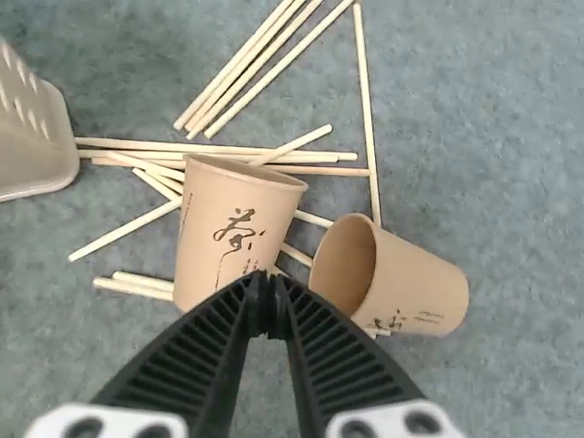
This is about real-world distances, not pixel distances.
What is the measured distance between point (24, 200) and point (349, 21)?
0.262 meters

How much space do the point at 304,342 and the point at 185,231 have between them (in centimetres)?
13.8

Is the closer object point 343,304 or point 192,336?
point 192,336

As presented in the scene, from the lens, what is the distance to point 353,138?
1.030ft

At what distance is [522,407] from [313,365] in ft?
1.002

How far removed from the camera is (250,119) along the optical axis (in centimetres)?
29.6

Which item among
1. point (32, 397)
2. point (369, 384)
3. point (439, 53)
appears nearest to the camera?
point (369, 384)

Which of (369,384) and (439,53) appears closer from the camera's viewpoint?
(369,384)

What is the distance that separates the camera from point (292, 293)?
4.76 inches

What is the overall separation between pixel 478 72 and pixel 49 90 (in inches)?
12.52

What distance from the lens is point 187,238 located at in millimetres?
224

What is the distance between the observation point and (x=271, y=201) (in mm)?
214

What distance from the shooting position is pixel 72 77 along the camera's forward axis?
0.898 ft

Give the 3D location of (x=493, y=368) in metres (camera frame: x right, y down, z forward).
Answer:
(0.155, 0.116, 0.316)

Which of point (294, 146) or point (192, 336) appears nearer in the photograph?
point (192, 336)

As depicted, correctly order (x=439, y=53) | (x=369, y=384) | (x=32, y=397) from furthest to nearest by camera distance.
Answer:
(x=439, y=53) → (x=32, y=397) → (x=369, y=384)

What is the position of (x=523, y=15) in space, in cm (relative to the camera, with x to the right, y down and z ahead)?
(20.4, -17.3, 36.0)

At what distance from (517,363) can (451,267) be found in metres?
0.115

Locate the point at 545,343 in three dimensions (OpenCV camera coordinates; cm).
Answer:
(20.2, 10.1, 32.8)

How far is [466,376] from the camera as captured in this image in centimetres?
31.0

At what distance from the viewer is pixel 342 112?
31.4 cm

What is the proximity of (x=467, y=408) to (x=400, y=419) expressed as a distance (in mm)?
281

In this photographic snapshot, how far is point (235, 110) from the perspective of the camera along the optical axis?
291 mm
